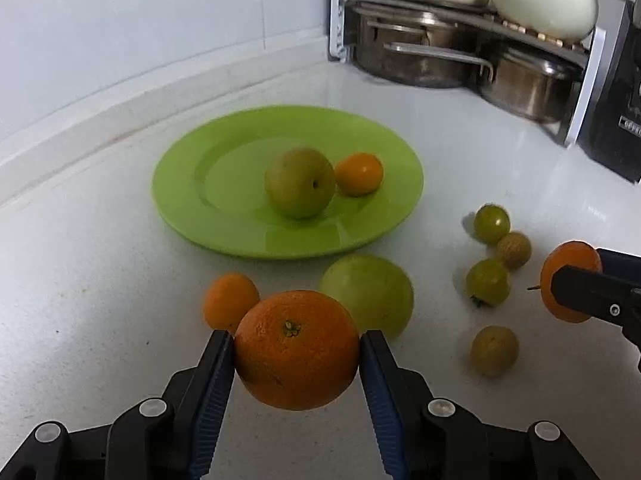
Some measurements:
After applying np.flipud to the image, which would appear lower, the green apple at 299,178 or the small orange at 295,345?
The green apple
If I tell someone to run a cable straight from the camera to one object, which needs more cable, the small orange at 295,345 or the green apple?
The green apple
